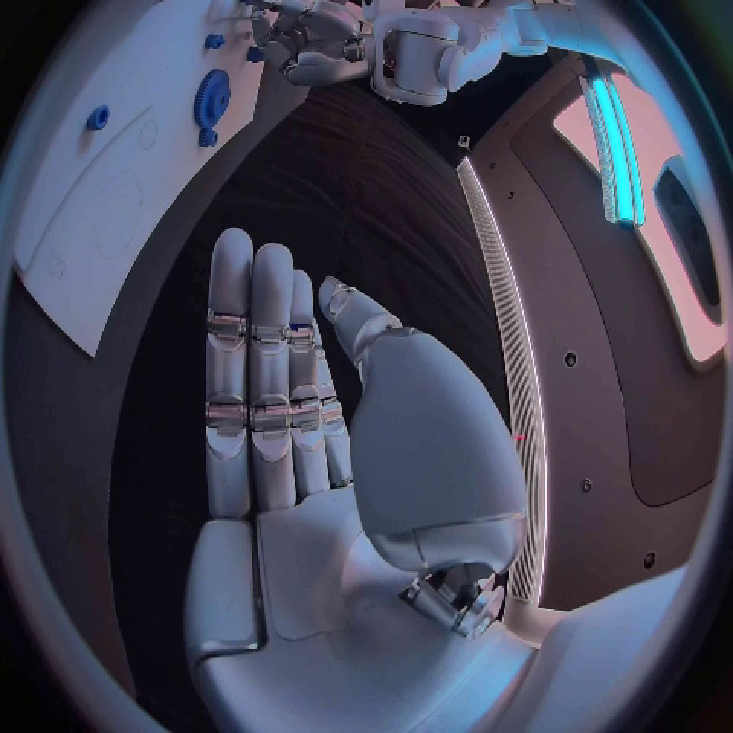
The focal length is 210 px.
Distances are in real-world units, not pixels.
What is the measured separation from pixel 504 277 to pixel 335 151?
5.014ft

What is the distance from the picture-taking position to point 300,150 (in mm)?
863

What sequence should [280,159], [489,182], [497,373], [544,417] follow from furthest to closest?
[489,182]
[497,373]
[544,417]
[280,159]

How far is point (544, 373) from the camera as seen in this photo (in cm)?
105.8

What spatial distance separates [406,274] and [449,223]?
33.80 inches

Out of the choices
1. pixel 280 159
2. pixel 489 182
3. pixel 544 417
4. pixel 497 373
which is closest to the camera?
pixel 280 159

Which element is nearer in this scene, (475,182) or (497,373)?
(497,373)

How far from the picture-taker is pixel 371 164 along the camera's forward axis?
3.746ft

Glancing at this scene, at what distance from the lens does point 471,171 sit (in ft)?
6.302

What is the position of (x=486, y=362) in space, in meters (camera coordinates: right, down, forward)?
(0.861, -0.028, 1.256)

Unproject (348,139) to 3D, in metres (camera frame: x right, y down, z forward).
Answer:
(-0.083, -1.276, 1.097)

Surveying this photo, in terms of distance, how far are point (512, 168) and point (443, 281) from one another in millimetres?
1631

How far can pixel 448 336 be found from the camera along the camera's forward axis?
1.108 meters

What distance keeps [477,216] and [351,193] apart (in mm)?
1638

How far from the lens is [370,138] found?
1235mm

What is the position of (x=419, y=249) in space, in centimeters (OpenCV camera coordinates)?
(35.9, -58.2, 115.5)

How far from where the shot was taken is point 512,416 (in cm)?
120.4

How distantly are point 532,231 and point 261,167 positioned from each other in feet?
6.502

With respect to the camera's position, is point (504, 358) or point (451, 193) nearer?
point (504, 358)

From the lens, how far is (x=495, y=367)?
4.279 ft

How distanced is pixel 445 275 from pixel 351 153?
0.902m

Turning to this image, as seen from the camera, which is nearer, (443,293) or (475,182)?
(443,293)

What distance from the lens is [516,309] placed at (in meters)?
1.311
